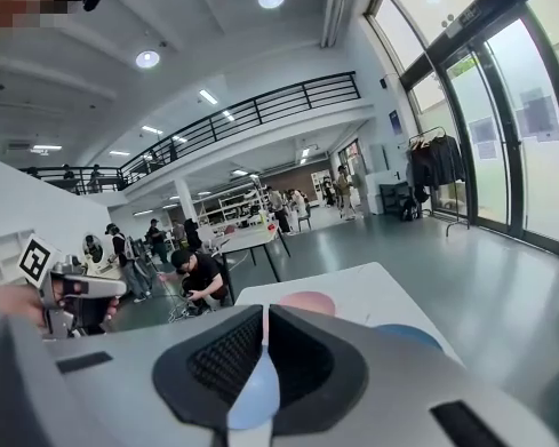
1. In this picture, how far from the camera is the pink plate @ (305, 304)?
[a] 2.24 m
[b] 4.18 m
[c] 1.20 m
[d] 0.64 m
[d]
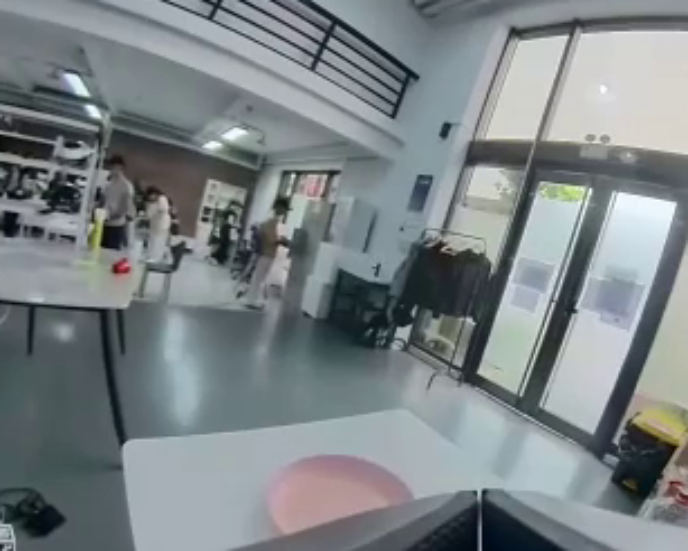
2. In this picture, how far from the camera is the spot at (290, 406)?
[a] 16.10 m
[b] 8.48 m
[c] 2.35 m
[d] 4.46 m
[c]
